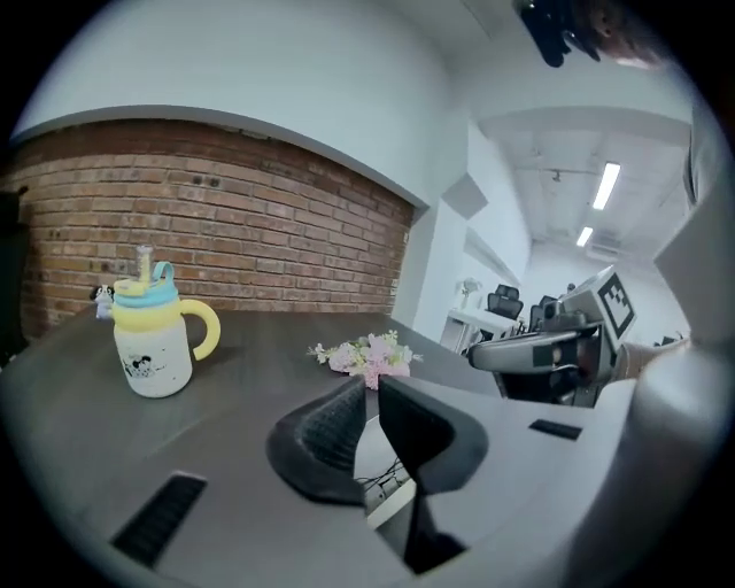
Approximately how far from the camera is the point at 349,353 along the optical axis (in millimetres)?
328

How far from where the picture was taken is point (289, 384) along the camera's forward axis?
0.28 m

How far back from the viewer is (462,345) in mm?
2060

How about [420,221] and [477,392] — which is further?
[420,221]

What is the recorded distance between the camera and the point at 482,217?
1.48m

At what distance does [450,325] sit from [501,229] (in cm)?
152.1

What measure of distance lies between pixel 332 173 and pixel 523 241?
172.75 inches

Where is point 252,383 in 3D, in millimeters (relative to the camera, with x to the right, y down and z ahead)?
(-203, 157, 250)

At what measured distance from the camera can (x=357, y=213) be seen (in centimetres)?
84.1

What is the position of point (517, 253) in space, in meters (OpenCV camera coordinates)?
(2.973, -0.799, 2.785)

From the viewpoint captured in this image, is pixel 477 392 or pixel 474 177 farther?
pixel 474 177

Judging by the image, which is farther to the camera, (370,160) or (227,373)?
(370,160)

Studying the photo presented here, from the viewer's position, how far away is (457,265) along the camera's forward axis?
46.78 inches

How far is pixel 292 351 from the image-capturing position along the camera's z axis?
1.245ft

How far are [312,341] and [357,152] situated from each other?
0.77 meters

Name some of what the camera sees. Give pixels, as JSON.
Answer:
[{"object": "case", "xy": [385, 490]}]

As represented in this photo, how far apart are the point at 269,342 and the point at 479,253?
2194 millimetres

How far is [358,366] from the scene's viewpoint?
1.042ft
